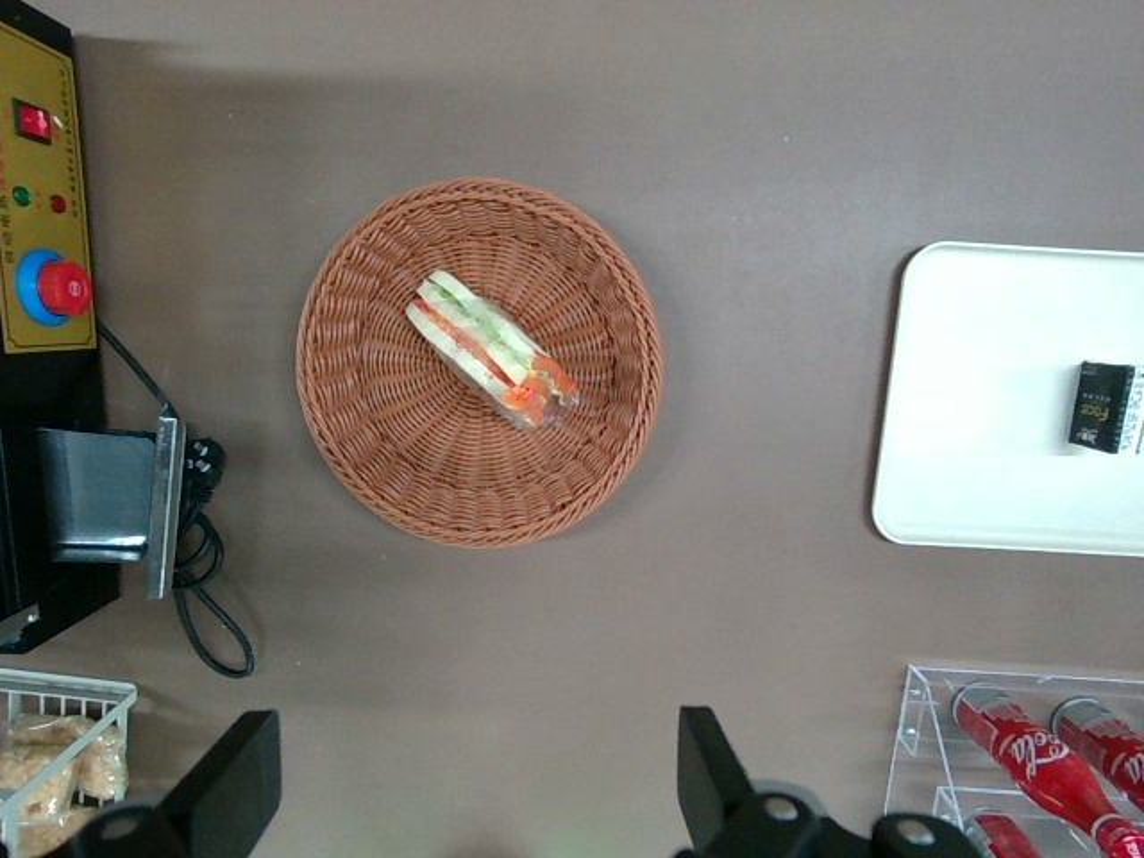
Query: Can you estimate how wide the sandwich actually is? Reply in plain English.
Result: Just about 2.0in.
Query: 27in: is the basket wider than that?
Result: Nope.
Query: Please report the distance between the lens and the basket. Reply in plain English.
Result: Maybe 23.8in.
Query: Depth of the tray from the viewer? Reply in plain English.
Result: 23.9in.
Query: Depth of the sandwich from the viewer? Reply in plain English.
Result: 19.7in.
